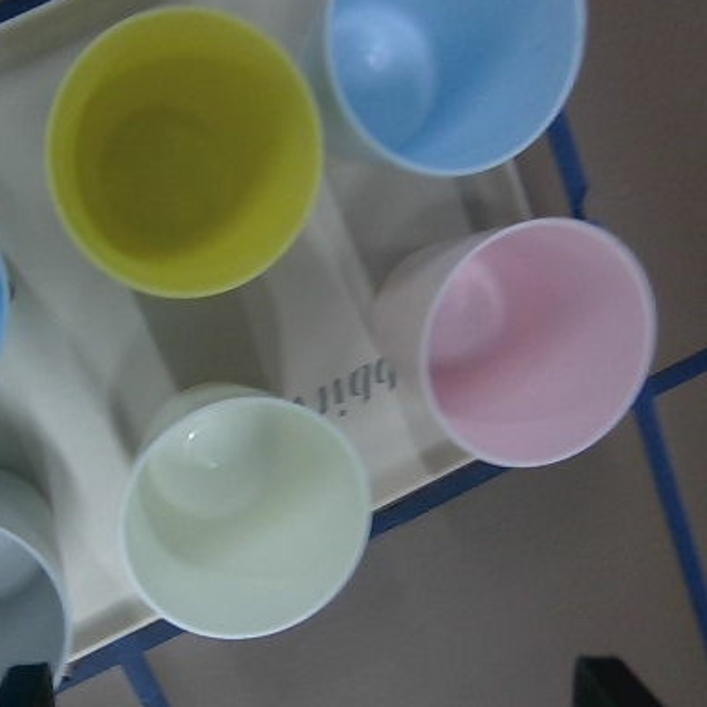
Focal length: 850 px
Set the gripper width for the cup at column 184, row 127: how wide is it?
73 millimeters.
What is the distance between the camera and the tray?
316 millimeters.
Camera-to-cup at column 184, row 127 range?
289 millimeters.
